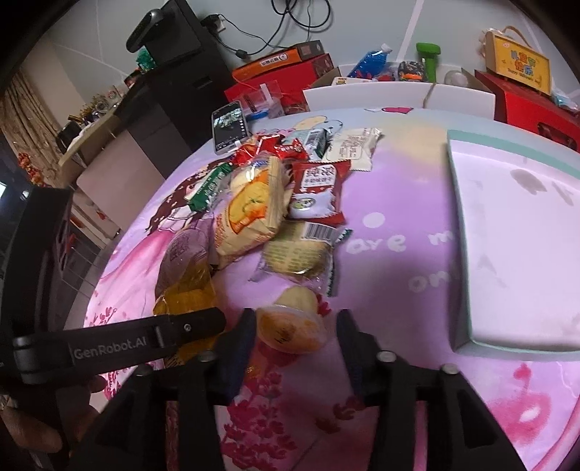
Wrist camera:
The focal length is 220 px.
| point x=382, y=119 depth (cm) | 28.4 |
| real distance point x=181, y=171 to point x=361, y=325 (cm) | 46.2 |
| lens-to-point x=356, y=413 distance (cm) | 10.6 |
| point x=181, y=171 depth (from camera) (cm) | 41.6 |
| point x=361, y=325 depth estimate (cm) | 14.1 |
